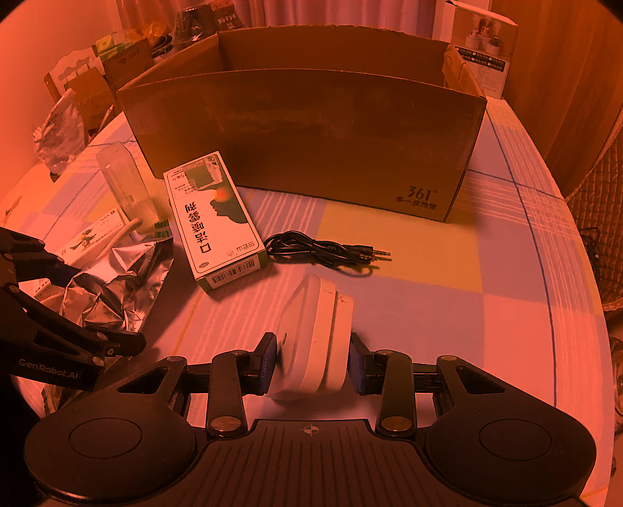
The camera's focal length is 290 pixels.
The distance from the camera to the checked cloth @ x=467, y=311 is 0.202 m.
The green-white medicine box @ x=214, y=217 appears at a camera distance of 0.209 m.
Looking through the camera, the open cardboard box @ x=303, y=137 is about 0.209 m away.
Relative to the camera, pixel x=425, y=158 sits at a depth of 0.195 m.
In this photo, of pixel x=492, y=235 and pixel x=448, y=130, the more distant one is pixel x=492, y=235.
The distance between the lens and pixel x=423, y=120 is 0.168 m.
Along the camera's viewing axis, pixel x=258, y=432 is 0.057 m out.
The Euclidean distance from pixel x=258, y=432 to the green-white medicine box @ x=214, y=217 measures 0.178 m.
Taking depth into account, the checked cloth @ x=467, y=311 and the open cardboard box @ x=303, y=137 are 0.183 m apart.
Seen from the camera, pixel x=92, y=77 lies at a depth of 0.724 m.
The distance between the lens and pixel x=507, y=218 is 0.244 m.
